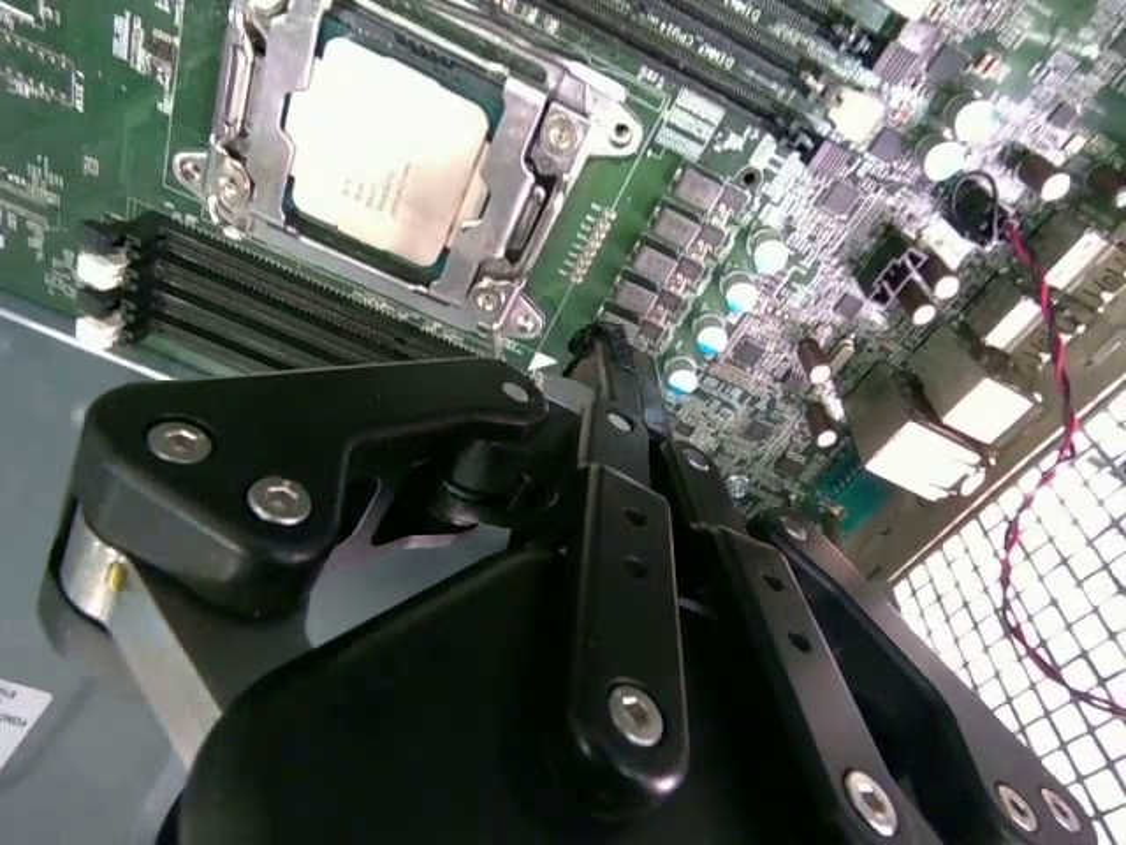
Q: The cpu width in inches? Digits only.
A: 1.7
